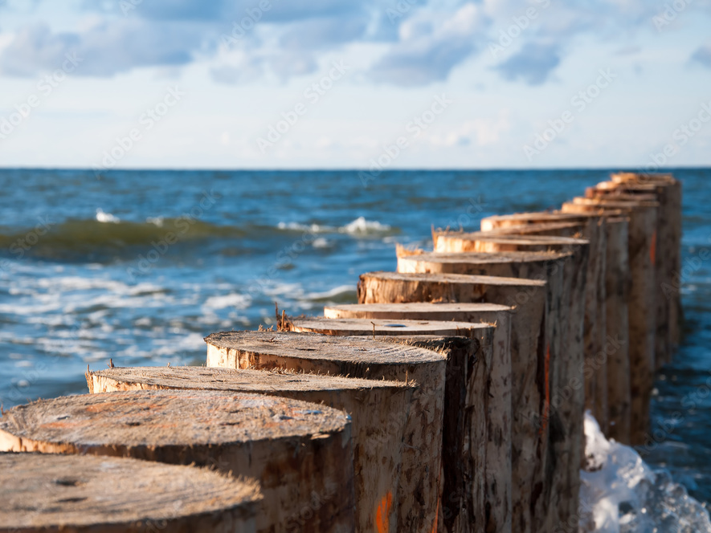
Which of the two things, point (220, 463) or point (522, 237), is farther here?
point (522, 237)

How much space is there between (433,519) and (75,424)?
118cm

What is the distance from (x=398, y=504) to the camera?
223 cm

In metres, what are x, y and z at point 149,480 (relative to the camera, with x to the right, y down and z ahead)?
(-0.33, 0.34, 1.29)

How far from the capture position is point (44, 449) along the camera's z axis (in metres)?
1.49

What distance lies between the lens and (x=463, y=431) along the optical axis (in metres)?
2.64

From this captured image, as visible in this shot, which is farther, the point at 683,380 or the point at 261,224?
the point at 261,224

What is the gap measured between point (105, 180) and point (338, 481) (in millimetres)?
70355

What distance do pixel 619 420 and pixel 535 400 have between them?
147 inches

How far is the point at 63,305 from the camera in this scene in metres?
11.8

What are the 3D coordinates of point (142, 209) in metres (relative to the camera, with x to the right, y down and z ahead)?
(-8.86, -2.36, 33.72)

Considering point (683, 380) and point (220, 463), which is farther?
point (683, 380)

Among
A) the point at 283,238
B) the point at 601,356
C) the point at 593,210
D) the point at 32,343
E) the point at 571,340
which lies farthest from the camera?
the point at 283,238

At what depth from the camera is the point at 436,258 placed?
12.7ft

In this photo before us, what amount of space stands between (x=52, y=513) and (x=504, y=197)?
152 feet

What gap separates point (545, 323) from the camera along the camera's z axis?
139 inches

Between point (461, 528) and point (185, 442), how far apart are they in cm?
155

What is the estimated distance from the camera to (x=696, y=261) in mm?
19091

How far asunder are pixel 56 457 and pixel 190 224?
76.1 feet

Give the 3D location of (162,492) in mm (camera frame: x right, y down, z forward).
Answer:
(-294, 345, 1235)

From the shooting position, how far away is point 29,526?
3.70 ft

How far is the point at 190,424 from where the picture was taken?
1.56 metres

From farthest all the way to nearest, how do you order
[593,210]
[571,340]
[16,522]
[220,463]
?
[593,210] > [571,340] > [220,463] > [16,522]
